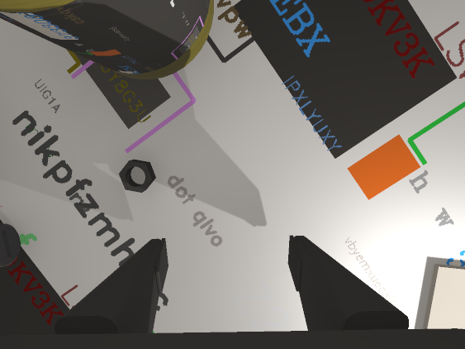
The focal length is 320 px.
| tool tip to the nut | 5.3 centimetres |
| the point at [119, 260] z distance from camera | 15.0 centimetres |
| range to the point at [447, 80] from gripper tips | 11.2 centimetres |
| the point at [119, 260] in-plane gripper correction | 5.0 centimetres left, 1.6 centimetres down |
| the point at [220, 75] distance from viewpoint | 13.5 centimetres |
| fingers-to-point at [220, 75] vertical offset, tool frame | 6.5 centimetres up |
